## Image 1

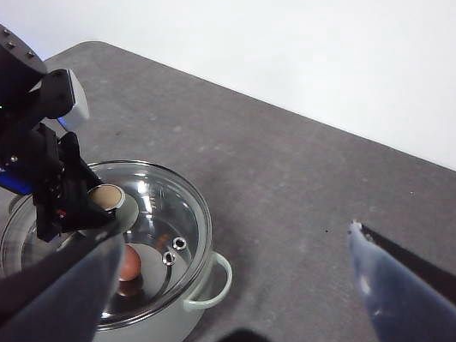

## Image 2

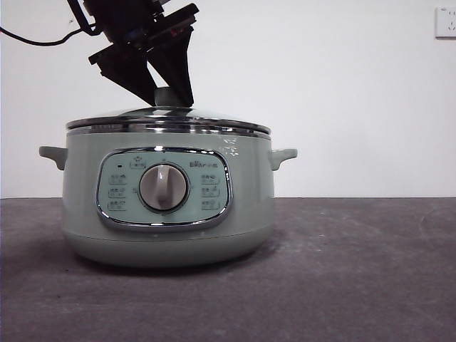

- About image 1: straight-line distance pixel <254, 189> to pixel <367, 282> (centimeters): 60.5
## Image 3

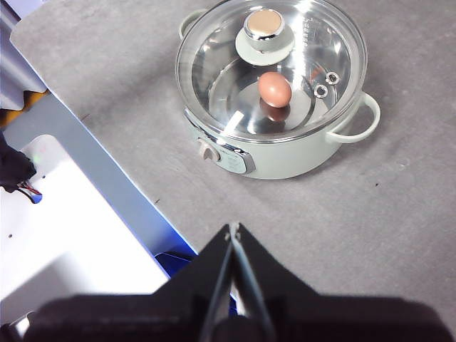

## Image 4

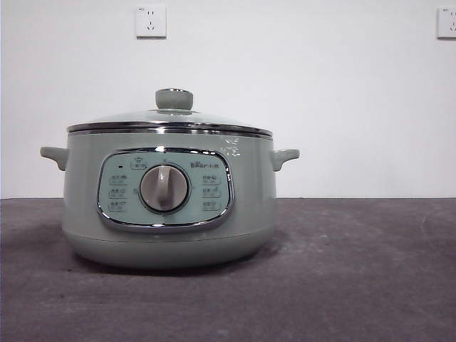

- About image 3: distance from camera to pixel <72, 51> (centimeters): 65.3
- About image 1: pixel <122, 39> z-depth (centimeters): 103.1
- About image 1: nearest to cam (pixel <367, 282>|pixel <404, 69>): pixel <367, 282>
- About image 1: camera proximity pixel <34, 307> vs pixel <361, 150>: pixel <34, 307>
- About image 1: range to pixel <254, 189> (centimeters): 72.1
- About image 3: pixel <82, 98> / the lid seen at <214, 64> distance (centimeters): 27.1
